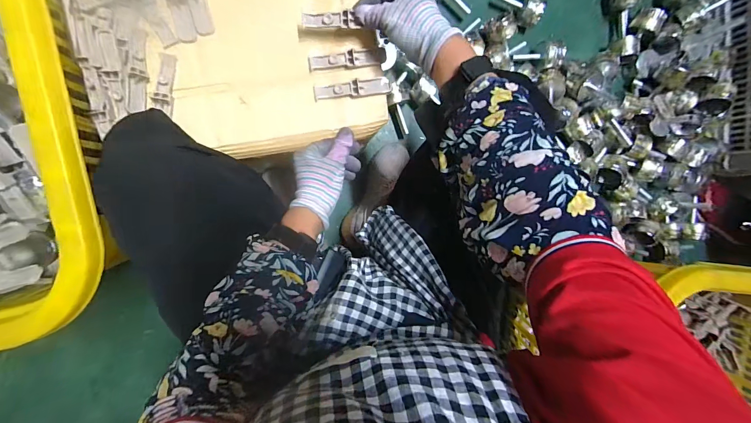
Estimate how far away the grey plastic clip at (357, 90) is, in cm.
42.2
